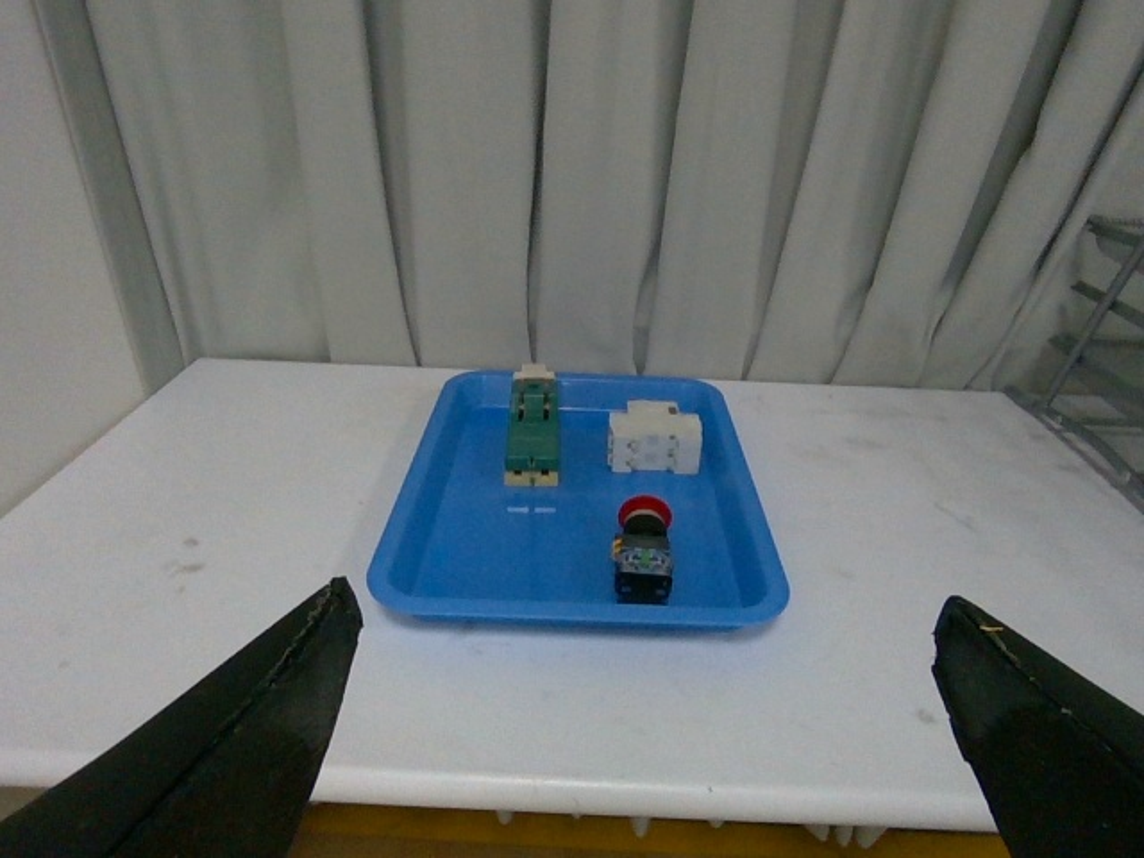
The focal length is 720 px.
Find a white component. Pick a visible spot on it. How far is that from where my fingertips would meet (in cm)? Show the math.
Where the fingertips would meet: pixel (633, 590), depth: about 10.2 cm
White component: pixel (655, 438), depth: about 59.2 cm
Forward = object depth - fingertip depth = 59.2 - 10.2 = 49.0 cm
Right of the fingertips: about 6.1 cm
Down from the fingertips: about -2.2 cm
Total distance = sqrt(forward^2 + right^2 + down^2) = sqrt(49.0^2 + 6.1^2 + (-2.2)^2) = 49.4 cm
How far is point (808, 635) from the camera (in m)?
0.454
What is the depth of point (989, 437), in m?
0.681
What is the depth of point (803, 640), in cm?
45.1
